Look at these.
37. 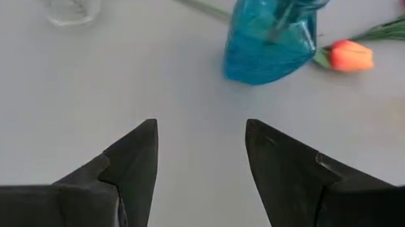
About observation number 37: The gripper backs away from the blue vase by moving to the left.
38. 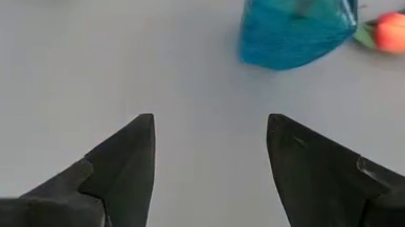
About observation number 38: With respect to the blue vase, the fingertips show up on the left side of the frame.
